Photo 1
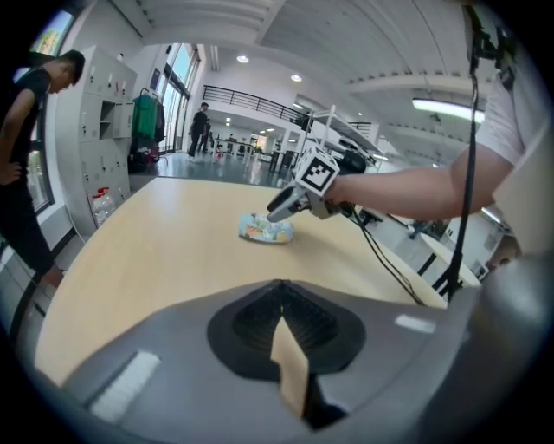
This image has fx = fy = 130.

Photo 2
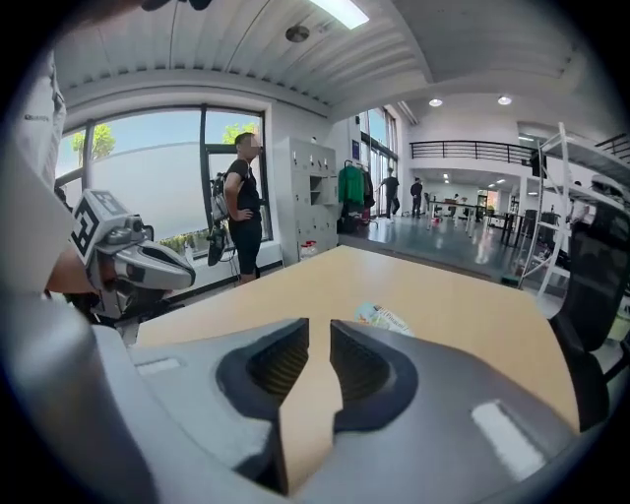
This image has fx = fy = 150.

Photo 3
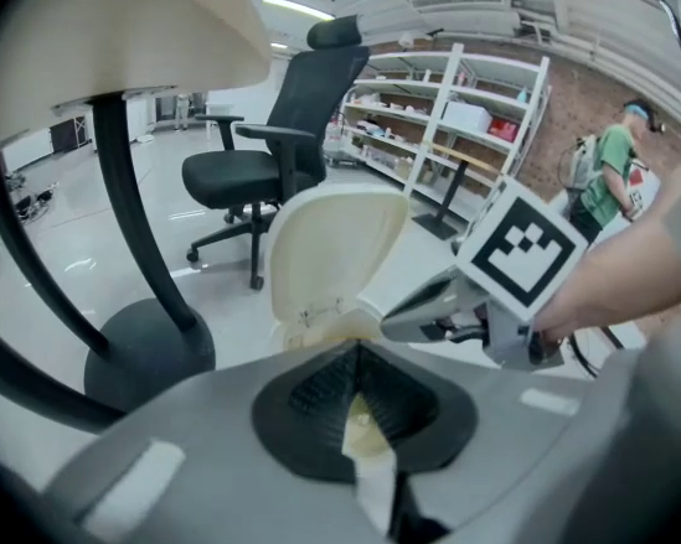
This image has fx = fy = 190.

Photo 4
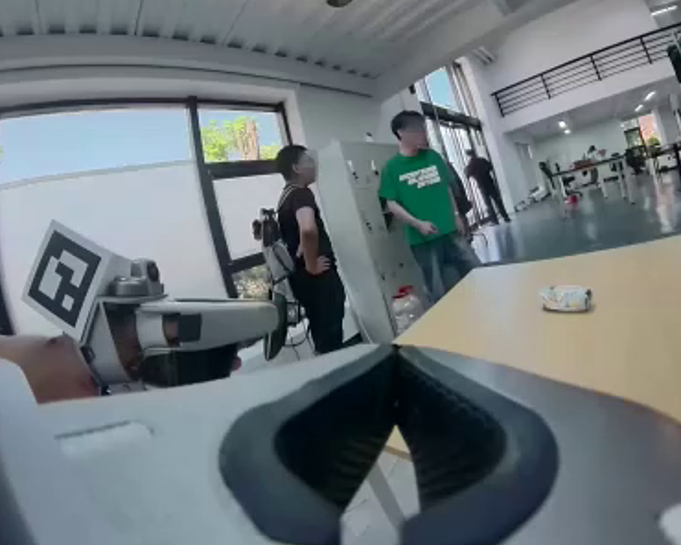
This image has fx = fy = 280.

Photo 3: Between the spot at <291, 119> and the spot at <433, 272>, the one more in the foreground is the spot at <291, 119>.
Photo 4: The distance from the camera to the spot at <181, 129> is 199.5 cm.
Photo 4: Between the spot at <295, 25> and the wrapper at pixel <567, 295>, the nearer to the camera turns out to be the wrapper at pixel <567, 295>.
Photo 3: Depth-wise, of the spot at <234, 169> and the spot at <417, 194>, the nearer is the spot at <234, 169>.
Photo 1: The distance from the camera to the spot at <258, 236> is 32.1 cm.
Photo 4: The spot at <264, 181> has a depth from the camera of 239.7 cm.
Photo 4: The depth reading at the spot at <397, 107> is 316.3 cm.
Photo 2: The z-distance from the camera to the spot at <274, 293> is 46.0 cm.
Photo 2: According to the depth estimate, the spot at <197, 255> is 168.8 cm from the camera.
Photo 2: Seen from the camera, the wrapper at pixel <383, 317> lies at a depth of 27.5 cm.
